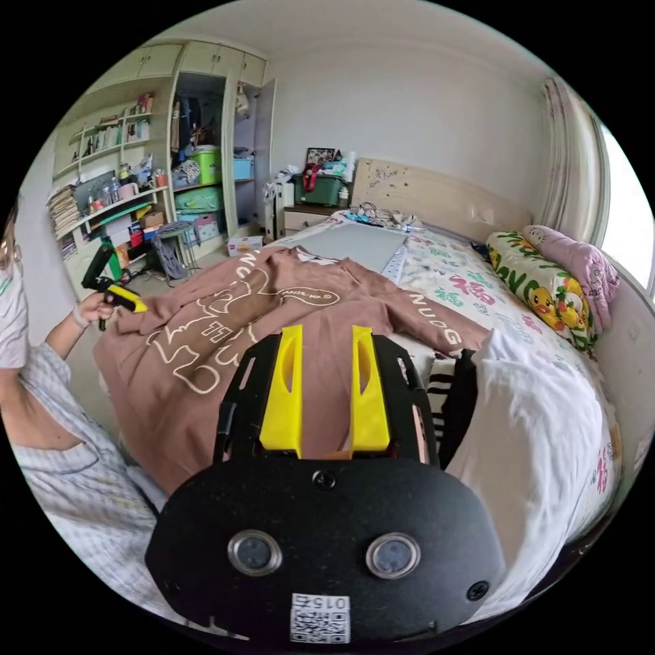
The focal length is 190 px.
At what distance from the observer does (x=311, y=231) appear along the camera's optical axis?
1060 millimetres

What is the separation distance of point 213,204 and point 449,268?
2.404 m

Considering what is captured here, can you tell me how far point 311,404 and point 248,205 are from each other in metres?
2.946

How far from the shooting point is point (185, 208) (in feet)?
4.794

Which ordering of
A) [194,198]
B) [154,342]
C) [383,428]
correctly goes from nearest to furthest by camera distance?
1. [383,428]
2. [154,342]
3. [194,198]

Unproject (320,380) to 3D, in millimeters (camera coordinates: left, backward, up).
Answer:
(11, -303, -79)

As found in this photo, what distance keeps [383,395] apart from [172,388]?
33.5 centimetres

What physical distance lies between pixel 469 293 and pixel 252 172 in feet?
9.281

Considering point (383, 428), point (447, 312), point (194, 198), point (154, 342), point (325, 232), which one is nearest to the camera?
point (383, 428)

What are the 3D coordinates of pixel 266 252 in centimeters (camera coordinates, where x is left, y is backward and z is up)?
(23.2, -67.5, 30.0)

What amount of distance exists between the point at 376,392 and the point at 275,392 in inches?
1.64

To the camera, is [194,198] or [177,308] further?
[194,198]

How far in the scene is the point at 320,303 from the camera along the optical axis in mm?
455

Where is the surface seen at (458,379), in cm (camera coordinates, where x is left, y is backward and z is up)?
(-18.9, -23.5, -7.0)

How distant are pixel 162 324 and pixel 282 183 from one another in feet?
6.354

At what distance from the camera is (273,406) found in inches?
2.77

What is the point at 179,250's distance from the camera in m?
1.521

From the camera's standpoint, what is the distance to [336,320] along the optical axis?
41.0cm

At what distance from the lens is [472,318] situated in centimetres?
51.0

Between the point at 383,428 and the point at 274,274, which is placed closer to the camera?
the point at 383,428

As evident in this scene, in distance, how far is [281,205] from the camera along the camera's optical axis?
1.740 m

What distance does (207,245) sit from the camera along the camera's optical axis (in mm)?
1847

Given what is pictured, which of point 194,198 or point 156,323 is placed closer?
point 156,323
